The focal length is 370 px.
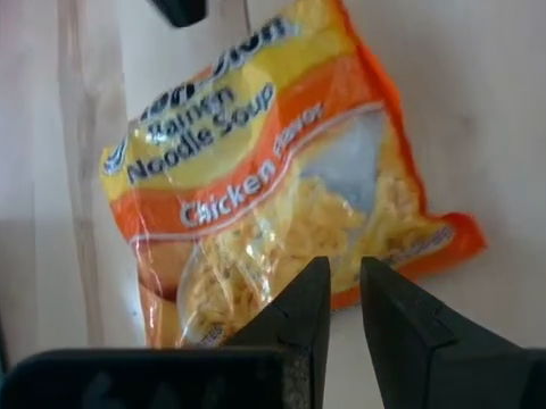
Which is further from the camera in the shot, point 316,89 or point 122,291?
point 122,291

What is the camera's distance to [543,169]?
0.115m

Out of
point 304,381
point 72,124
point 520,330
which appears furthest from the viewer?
point 72,124

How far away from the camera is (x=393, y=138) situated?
12.4 cm

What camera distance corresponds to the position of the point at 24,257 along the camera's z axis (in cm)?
25.5

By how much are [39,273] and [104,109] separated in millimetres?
111

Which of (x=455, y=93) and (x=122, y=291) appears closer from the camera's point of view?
(x=455, y=93)

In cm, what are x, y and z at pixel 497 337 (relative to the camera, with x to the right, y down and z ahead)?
(3.8, 2.2, 5.8)

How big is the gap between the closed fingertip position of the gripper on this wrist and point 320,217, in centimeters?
2.6

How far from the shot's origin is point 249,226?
0.143 meters

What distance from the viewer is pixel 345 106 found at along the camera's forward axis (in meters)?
0.129

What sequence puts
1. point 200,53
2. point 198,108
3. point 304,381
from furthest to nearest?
point 200,53, point 198,108, point 304,381

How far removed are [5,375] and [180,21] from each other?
24.5cm

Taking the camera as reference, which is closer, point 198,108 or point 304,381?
point 304,381

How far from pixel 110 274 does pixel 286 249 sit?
124 mm

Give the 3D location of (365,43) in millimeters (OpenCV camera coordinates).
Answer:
(39, -68, 153)

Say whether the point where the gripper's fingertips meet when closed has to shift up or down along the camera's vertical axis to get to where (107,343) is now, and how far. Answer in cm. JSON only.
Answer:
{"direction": "down", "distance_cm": 5.5}

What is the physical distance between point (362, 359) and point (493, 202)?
76 mm

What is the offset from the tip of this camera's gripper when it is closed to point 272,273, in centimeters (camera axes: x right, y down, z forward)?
(-2.2, 0.6, 3.0)

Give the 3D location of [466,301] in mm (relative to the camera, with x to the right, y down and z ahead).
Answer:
(68, 34, 122)

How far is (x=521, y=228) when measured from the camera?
0.381ft

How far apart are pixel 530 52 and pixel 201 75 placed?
125 mm

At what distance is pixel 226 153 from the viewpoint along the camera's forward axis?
5.88 inches

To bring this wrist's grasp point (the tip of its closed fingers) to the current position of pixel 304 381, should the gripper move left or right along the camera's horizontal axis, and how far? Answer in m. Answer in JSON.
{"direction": "left", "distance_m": 0.017}

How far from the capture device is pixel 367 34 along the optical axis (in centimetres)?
15.3

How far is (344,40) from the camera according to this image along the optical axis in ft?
0.437

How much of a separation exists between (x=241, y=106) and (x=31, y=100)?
20.7 centimetres
